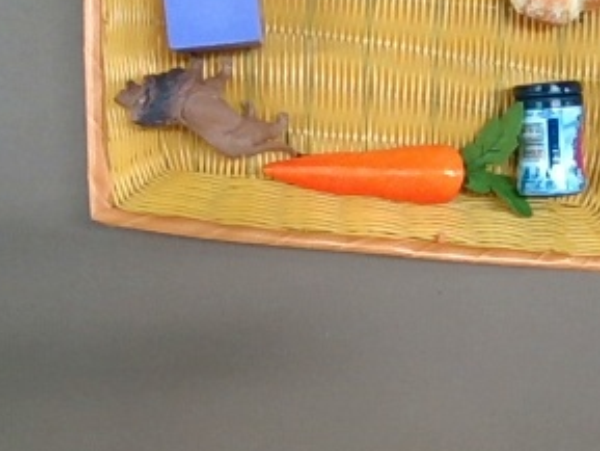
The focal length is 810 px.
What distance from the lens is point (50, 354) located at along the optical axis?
0.635 m

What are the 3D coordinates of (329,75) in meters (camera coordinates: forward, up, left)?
(0.588, 0.109, -0.022)

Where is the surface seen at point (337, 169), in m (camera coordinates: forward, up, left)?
(0.574, 0.040, -0.027)

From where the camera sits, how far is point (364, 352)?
2.027 ft

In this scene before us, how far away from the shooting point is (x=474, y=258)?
54.4 centimetres

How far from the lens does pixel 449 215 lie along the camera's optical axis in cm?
56.9

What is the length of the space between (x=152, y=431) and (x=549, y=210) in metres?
0.349

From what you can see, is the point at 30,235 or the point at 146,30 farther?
the point at 30,235

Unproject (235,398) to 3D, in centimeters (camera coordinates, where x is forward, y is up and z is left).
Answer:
(63.0, -13.4, 4.9)

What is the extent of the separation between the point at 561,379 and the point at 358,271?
181 mm

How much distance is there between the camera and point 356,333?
61.6cm

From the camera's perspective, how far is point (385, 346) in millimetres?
616

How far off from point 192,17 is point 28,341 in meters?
0.285

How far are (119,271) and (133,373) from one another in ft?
0.264

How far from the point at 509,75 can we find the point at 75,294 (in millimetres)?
365

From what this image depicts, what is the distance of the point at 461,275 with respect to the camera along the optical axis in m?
0.604

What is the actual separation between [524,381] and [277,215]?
0.773 ft

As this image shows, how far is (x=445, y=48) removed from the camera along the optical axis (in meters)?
0.580

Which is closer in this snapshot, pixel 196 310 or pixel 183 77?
pixel 183 77

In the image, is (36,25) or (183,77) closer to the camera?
(183,77)

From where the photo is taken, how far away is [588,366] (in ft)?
1.995
